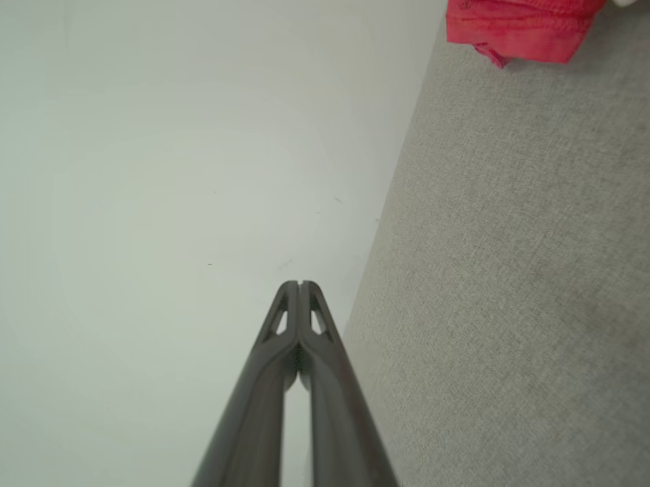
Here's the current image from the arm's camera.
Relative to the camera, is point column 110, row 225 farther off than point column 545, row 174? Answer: Yes
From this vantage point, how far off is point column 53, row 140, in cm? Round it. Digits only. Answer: 61
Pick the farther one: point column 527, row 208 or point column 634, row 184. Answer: point column 527, row 208
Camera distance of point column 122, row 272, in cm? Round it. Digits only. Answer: 71
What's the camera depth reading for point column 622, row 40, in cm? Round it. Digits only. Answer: 14
